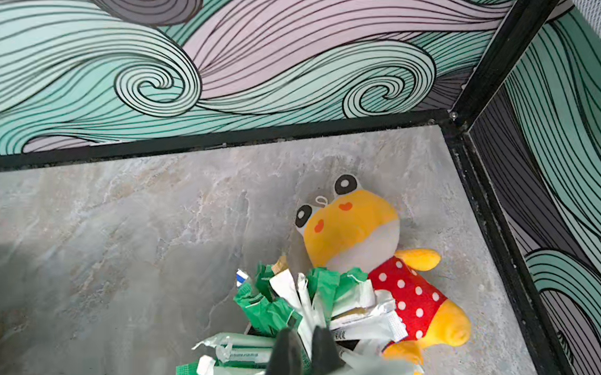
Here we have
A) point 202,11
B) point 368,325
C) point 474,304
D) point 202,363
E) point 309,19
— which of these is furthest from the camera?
point 474,304

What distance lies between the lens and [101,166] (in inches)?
20.29

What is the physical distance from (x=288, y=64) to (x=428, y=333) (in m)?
0.345

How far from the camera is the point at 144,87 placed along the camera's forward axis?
47.4 cm

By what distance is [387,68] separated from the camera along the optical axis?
50.6cm

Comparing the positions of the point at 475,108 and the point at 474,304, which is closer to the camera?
the point at 474,304

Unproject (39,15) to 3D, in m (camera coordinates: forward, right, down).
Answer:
(0.366, -0.282, -0.175)

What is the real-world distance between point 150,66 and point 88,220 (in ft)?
0.687

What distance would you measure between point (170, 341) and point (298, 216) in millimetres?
197

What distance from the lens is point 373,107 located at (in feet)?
1.890

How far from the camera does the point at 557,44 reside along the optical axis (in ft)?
1.335

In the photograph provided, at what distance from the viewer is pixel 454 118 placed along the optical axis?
590 millimetres

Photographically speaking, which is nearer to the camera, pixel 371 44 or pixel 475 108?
pixel 371 44

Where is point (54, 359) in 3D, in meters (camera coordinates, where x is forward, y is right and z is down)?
(0.414, -0.270, 0.174)

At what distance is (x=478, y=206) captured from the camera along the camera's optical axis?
52.8 cm

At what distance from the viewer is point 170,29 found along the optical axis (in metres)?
0.402

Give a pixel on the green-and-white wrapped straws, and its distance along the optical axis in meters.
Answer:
[274,311], 0.248 meters

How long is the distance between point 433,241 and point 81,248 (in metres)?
0.457
